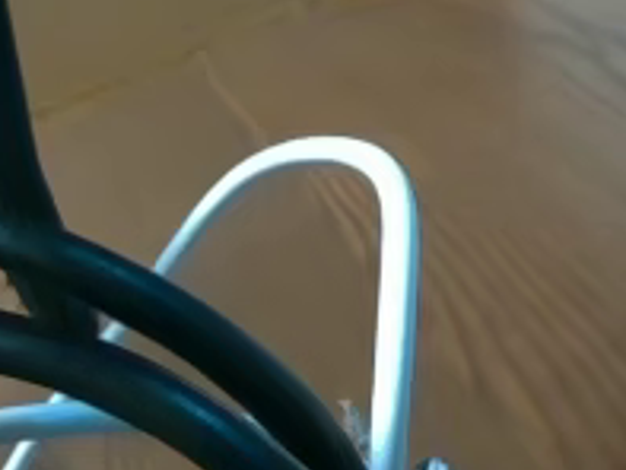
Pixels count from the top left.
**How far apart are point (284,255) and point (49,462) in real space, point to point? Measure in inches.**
7 inches

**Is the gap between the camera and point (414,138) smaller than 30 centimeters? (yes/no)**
No

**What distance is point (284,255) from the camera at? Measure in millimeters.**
649 millimeters

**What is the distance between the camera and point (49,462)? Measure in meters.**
0.55 meters

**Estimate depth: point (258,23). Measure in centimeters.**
101 centimeters

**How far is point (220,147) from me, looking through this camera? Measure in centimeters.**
81 centimeters

